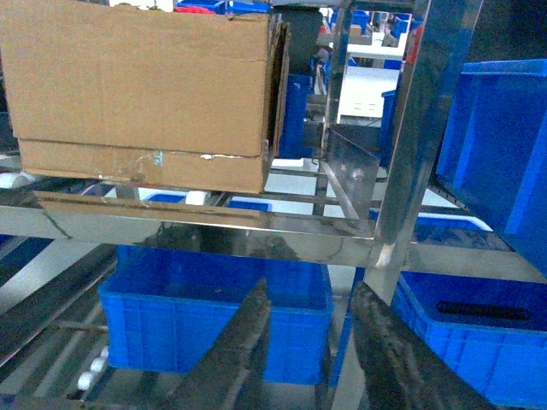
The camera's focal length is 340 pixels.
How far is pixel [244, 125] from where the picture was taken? 39.0 cm.
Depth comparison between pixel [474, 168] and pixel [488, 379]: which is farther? Pixel [488, 379].
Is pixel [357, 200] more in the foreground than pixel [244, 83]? No.
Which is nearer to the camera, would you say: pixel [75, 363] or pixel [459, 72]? Pixel [459, 72].
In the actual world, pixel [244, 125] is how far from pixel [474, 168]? 29.2 cm.
